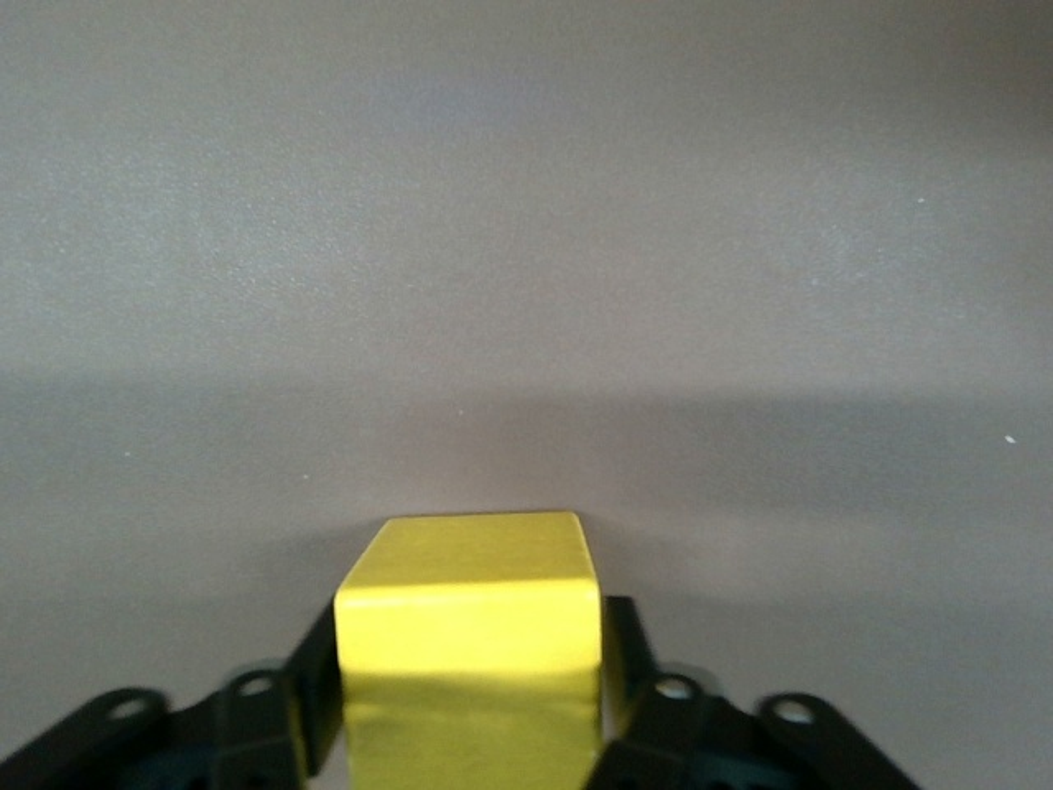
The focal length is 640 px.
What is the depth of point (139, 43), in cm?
15.2
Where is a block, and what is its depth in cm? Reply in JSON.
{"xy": [468, 650], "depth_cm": 11.8}
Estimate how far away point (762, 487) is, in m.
0.165
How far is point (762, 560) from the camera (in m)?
0.167
